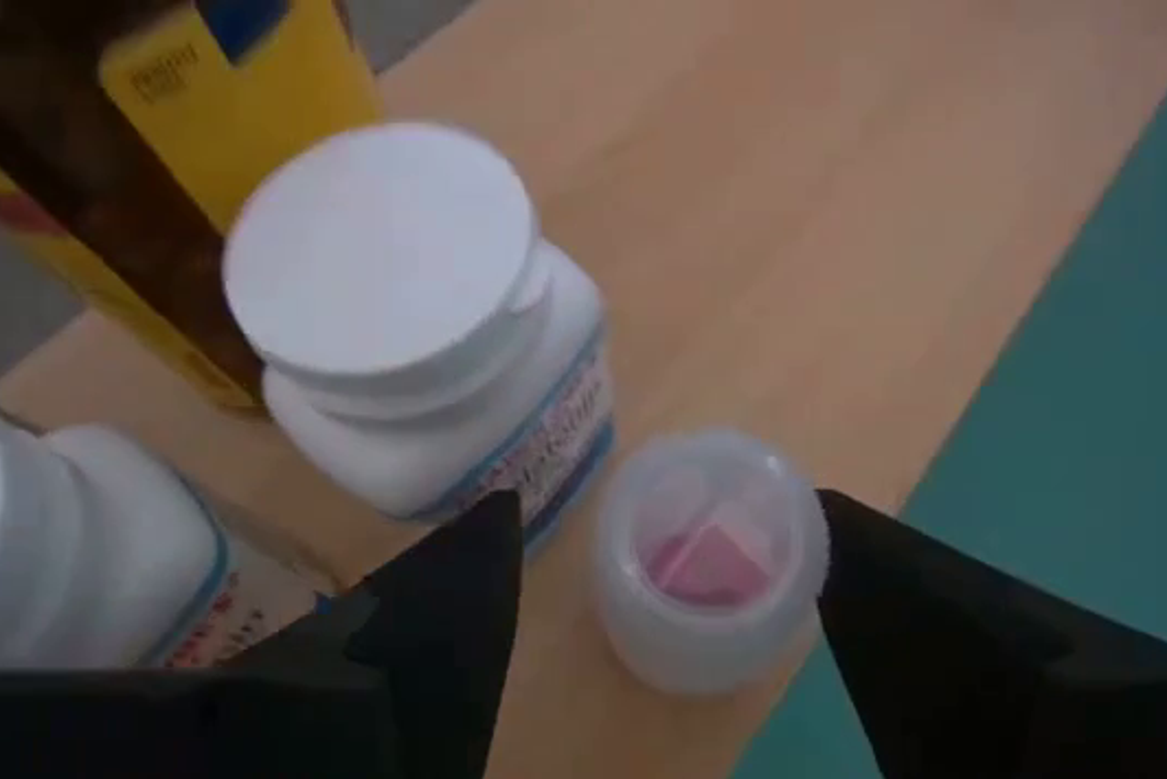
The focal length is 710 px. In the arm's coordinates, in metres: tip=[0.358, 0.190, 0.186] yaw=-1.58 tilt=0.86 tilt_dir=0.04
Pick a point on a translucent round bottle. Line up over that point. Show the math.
Translucent round bottle: pixel (709, 556)
Spot straight below the gripper: (666, 525)
Error right in the image ≈ 0.006 m
Error up in the image ≈ -0.007 m
Image right, in the arm's axes = (cos(yaw), sin(yaw)) = (cos(-1.58), sin(-1.58)) = (-0.009, -1.000)
Image up, in the arm's axes = (-sin(yaw), cos(yaw)) = (1.000, -0.009)
Move = error right × image right + error up × image up = 0.006 × (-0.009, -1.000) + (-0.007) × (1.000, -0.009) = (-0.007, -0.006) m
Target = tip + move = (0.358, 0.190) + (-0.007, -0.006) = (0.351, 0.184) m
Distance to move = √((-0.007)² + (-0.006)²) = 0.009 m
Lined up to begin with (within 0.02 m)? 0.009 < 0.02, so yes
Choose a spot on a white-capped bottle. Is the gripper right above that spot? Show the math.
White-capped bottle: pixel (409, 330)
Spot straight below the gripper: (666, 525)
Error right in the image ≈ -0.030 m
Error up in the image ≈ 0.012 m
Image right, in the arm's axes = (cos(yaw), sin(yaw)) = (cos(-1.58), sin(-1.58)) = (-0.009, -1.000)
Image up, in the arm's axes = (-sin(yaw), cos(yaw)) = (1.000, -0.009)
Move = error right × image right + error up × image up = -0.030 × (-0.009, -1.000) + 0.012 × (1.000, -0.009) = (0.012, 0.030) m
Target = tip + move = (0.358, 0.190) + (0.012, 0.030) = (0.370, 0.220) m
Distance to move = √(0.012² + 0.030²) = 0.032 m
Lined up (within 0.02 m)? 0.032 ≥ 0.02, so no
